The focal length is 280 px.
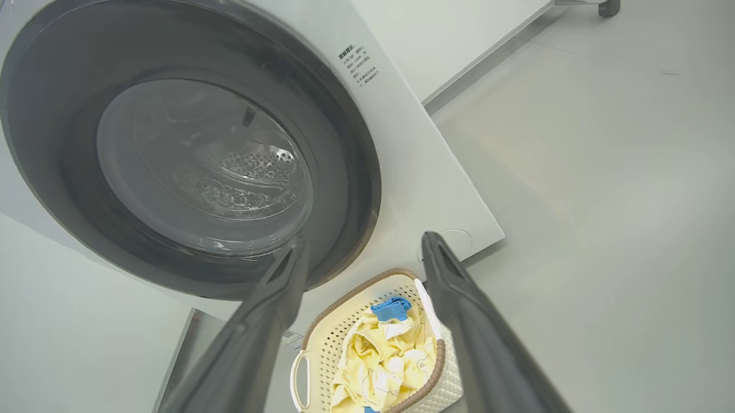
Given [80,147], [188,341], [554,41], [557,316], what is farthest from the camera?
[188,341]

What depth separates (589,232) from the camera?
475 mm

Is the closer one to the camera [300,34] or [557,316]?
[300,34]

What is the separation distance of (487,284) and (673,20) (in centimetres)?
76.2

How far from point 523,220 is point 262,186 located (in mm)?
499

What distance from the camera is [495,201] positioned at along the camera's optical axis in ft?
2.10

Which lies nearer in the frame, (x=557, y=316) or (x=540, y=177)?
(x=557, y=316)

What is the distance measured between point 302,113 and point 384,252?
29.4 centimetres

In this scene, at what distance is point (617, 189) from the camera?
488mm

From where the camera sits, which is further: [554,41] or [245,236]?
[554,41]

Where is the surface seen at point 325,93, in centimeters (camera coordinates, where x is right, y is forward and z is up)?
(-4.3, 29.6, 11.5)

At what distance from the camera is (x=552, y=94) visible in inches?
28.75

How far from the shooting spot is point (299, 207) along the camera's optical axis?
477 millimetres

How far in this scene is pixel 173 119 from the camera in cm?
37.6

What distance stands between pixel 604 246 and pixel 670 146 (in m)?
0.22

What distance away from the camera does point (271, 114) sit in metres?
0.34

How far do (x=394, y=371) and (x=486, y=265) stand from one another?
10.26 inches

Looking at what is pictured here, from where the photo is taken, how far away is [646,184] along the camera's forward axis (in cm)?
46.2

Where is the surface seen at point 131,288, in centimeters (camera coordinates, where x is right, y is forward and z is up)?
(-91.2, 108.3, -33.0)

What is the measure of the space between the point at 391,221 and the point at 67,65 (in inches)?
17.65

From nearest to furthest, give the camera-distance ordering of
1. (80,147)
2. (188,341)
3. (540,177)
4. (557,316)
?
1. (80,147)
2. (557,316)
3. (540,177)
4. (188,341)

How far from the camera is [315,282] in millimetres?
499

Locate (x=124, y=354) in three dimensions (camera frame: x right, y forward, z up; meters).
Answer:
(-0.853, 0.968, -0.531)
